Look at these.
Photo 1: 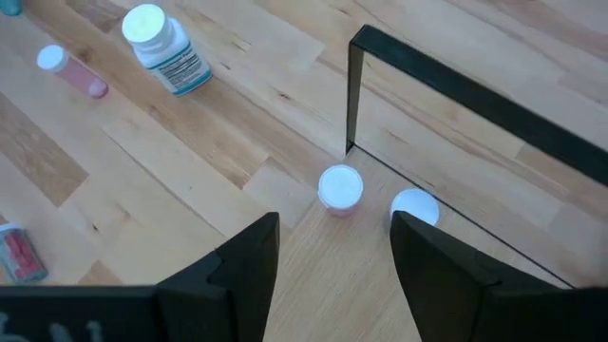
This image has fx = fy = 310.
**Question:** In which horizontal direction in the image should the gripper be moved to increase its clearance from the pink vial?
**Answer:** right

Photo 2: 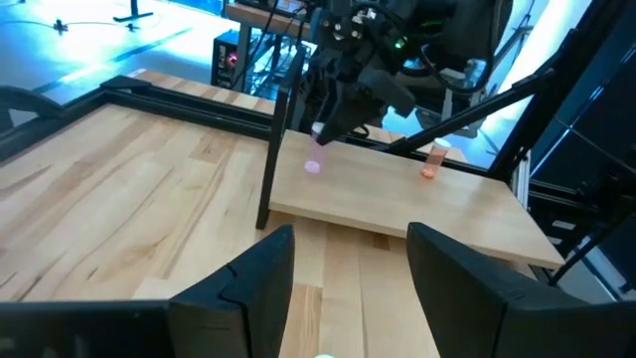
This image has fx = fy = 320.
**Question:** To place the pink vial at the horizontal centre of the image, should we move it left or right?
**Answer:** left

